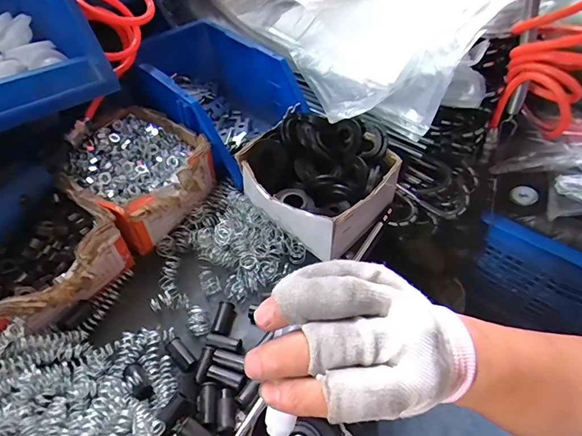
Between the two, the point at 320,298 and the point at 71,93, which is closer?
the point at 320,298

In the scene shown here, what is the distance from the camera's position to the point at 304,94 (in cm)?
54.0

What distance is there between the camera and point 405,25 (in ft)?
1.583

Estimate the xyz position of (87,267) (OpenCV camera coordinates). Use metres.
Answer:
(-0.191, 0.047, 0.376)

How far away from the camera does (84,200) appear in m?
0.411

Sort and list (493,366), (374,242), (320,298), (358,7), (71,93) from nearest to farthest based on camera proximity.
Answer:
(320,298) < (493,366) < (71,93) < (374,242) < (358,7)

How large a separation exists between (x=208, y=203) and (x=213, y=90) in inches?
8.68

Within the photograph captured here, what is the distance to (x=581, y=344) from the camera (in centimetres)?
31.4

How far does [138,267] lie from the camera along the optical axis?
0.438m

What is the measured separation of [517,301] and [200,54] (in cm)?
66.6

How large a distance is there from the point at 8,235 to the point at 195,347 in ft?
0.742

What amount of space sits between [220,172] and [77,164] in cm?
16.0

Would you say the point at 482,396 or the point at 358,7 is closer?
the point at 482,396

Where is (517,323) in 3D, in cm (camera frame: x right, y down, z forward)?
(39.7, 18.4, 70.4)

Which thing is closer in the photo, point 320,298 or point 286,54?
point 320,298

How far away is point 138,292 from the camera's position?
42.1cm

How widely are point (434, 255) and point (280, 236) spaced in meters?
0.323

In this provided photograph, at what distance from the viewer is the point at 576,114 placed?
57.0cm

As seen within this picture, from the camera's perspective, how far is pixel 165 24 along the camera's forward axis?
2.092 ft

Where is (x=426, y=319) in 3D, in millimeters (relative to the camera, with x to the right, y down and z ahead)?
(69, 52, 206)

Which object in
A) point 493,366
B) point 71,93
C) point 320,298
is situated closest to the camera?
point 320,298

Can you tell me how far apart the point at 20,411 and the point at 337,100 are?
0.446 metres

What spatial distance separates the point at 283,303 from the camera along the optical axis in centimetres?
19.4
